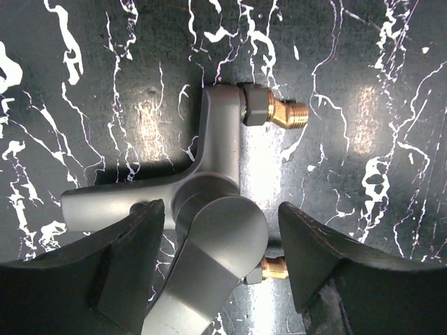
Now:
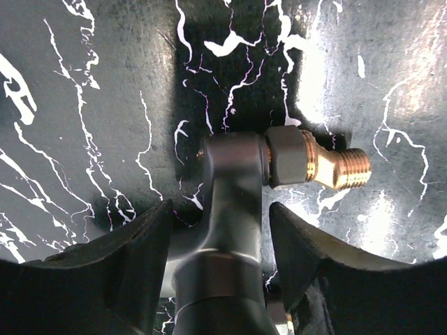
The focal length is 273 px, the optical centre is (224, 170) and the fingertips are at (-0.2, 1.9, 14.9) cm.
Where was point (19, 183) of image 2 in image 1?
[48, 136]
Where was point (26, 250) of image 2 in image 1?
[32, 209]
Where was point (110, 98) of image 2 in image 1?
[138, 67]
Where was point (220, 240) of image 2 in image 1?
[210, 164]
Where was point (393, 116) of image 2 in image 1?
[319, 86]
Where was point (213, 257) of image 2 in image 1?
[204, 176]
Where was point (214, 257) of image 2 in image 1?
[205, 176]
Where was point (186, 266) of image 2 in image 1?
[184, 187]
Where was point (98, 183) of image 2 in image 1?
[115, 137]
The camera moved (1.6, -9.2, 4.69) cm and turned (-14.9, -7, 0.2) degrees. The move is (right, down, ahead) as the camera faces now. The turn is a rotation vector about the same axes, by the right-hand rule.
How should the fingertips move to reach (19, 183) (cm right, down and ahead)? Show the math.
Same point in image 1: (48, 136)
Lens distortion: small
With the camera's turn undone = (48, 136) rotated by (14.9, 7, -0.2) degrees = (82, 65)
Parallax in y = 65 - 183 = -118 px
Pixels from centre = 65 - 170 = -105 px
Depth = (focal length * move down - pixels from centre * move ahead) / parallax = (273 * (-9.2) - (-105) * 4.69) / (-118) = (-2511.6 - (-492.45)) / (-118) = -2019.15 / (-118) = 17.1 cm
Right of the camera: about -13.0 cm
Down from the camera: about 0.8 cm
Offset = (right, down, depth) - fingertips = (-13.0, 0.8, 17.1) - (-0.2, 1.9, 14.9) = (-12.8, -1.1, 2.2) cm
If I closed now, would that point be between the fingertips? no
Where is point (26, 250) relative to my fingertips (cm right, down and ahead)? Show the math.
Same point in image 1: (32, 209)
Lens distortion: small
With the camera's turn undone = (32, 209) rotated by (14.9, 7, -0.2) degrees = (79, 138)
Parallax in y = 138 - 250 = -112 px
Pixels from centre = 138 - 170 = -32 px
Depth = (focal length * move down - pixels from centre * move ahead) / parallax = (273 * (-9.2) - (-32) * 4.69) / (-112) = (-2511.6 - (-150.08)) / (-112) = -2361.52 / (-112) = 21.1 cm
Right of the camera: about -15.5 cm
Down from the camera: about 6.3 cm
Offset = (right, down, depth) - fingertips = (-15.5, 6.3, 21.1) - (-0.2, 1.9, 14.9) = (-15.3, 4.4, 6.2) cm
If I closed now, would that point be between the fingertips? no
